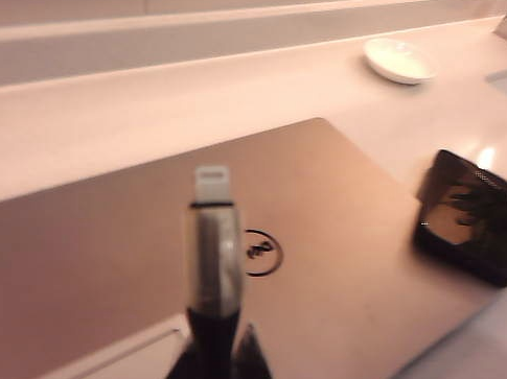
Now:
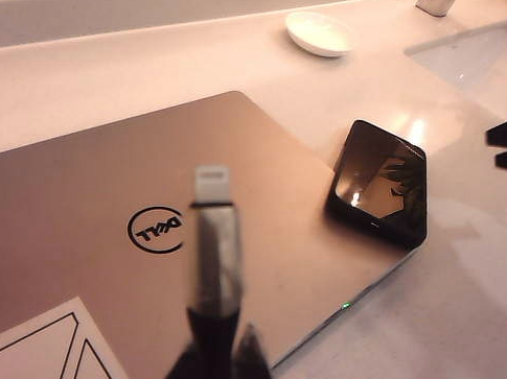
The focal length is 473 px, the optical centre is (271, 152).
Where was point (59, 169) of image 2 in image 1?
[160, 190]
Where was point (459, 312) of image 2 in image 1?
out of view
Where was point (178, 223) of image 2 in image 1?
[270, 247]
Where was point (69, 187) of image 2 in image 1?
[170, 207]
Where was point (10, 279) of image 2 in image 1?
[122, 292]
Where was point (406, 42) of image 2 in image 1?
[486, 69]
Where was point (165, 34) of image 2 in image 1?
[249, 61]
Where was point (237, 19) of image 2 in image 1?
[316, 45]
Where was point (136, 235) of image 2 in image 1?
hidden
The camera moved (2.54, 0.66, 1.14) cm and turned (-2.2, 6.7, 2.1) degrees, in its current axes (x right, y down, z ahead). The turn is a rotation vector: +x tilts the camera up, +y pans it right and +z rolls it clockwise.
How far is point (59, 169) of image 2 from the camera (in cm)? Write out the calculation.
In image 1: (160, 190)
Lens distortion: small
With the camera's turn undone = (160, 190) rotated by (2.2, -6.7, -2.1) degrees = (101, 178)
Disparity in x = 101 - 59 = 42 px
Pixels from centre = 101 - 271 = -170 px
Depth = (focal length × move right - pixels from centre × move ahead) / disparity = (473 × 2.54 - (-170) × 1.14) / 42 = (1201.42 - (-193.8)) / 42 = 1395.22 / 42 = 33.2 cm
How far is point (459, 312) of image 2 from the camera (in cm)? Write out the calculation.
In image 1: out of view, so can't triangulate
Depth by eye ≈ 35.4 cm
